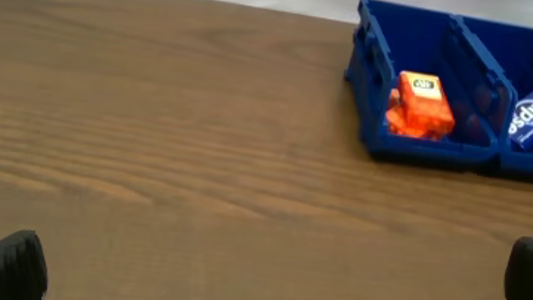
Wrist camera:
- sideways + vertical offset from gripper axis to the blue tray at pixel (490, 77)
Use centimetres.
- 16 centimetres right; 9 centimetres down
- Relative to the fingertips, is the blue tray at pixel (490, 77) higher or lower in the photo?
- higher
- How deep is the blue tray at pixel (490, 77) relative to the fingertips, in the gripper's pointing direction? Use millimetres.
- 290 millimetres
